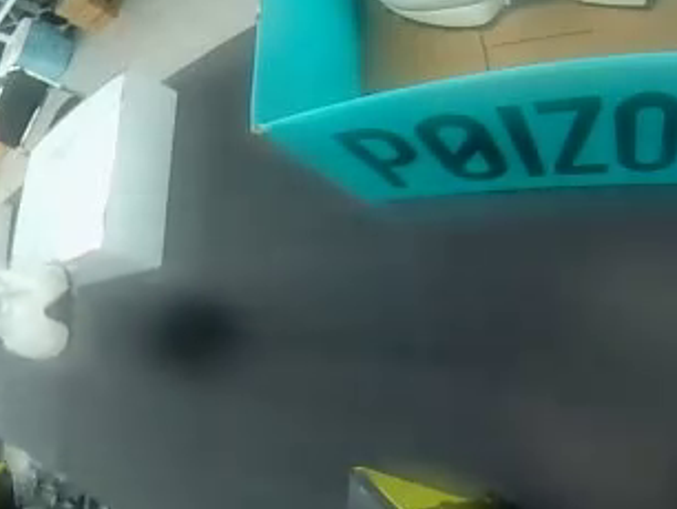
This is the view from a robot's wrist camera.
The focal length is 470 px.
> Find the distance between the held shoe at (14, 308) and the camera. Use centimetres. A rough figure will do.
Roughly 37 centimetres.
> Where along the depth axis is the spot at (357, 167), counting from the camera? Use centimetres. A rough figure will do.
Roughly 37 centimetres.
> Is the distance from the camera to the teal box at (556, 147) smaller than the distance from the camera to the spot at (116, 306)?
Yep.
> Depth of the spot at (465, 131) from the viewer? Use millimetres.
Roughly 292 millimetres.
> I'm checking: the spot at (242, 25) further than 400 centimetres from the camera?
Nope.
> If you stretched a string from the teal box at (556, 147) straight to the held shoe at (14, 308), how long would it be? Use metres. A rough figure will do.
Roughly 0.48 metres.
